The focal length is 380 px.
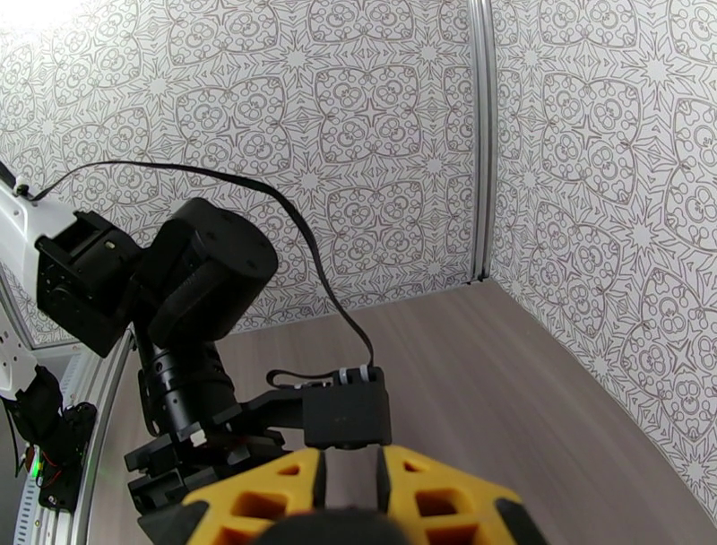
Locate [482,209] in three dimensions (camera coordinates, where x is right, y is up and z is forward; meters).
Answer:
(0.246, 0.126, 0.686)

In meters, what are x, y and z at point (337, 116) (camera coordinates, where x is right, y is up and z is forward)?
(-0.027, 0.257, 0.573)

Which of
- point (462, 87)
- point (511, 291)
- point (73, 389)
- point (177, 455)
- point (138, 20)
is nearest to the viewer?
point (177, 455)

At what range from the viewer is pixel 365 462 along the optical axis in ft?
1.25

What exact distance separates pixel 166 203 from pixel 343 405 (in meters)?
0.53

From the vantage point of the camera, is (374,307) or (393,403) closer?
(393,403)

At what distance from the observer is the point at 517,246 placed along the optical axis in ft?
2.07

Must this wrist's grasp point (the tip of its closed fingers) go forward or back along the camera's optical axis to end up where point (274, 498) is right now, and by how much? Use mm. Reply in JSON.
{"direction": "back", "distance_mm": 22}

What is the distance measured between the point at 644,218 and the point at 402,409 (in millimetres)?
391

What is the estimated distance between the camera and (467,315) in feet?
2.00

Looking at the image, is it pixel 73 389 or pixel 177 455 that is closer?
pixel 177 455

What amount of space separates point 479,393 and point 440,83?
0.50 metres

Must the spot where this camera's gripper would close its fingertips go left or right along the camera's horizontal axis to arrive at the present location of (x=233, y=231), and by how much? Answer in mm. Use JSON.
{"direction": "left", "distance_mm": 70}

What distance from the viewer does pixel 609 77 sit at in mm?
335

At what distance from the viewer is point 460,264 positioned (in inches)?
29.54

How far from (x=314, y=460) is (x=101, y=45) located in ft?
2.15

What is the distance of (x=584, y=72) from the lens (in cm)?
37.3

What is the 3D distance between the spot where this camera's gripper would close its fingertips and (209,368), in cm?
15.5

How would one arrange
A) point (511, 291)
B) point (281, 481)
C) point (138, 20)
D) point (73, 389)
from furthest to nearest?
point (511, 291) > point (73, 389) > point (138, 20) > point (281, 481)

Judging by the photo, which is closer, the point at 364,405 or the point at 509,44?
the point at 364,405

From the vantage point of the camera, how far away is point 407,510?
6.0 cm

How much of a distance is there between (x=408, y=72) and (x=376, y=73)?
5.5cm

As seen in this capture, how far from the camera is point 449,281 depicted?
0.76 metres

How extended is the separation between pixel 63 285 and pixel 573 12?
62.9cm

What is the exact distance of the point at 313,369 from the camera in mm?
523

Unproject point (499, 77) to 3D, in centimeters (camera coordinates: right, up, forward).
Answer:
(25.7, 34.8, 55.7)

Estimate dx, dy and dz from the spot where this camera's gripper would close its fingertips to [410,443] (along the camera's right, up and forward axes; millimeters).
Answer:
(63, -144, 309)
